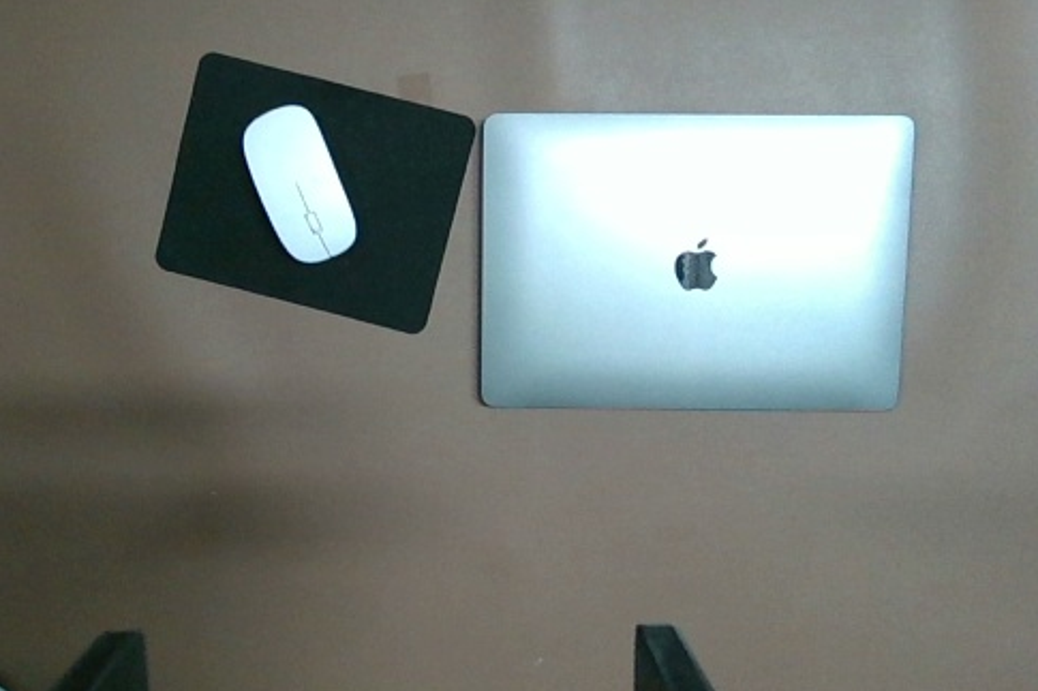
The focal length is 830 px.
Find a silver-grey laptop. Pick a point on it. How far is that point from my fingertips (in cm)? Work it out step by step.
Where the fingertips would meet: at (395, 645), depth: about 16.4 cm
Silver-grey laptop: at (681, 259), depth: about 59.2 cm
Forward = object depth - fingertip depth = 59.2 - 16.4 = 42.8 cm
Right of the fingertips: about 17.7 cm
Down from the fingertips: about -11.4 cm
Total distance = sqrt(forward^2 + right^2 + down^2) = sqrt(42.8^2 + 17.7^2 + (-11.4)^2) = 47.7 cm
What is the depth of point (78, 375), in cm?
62.8
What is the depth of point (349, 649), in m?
0.643
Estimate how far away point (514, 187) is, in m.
0.591
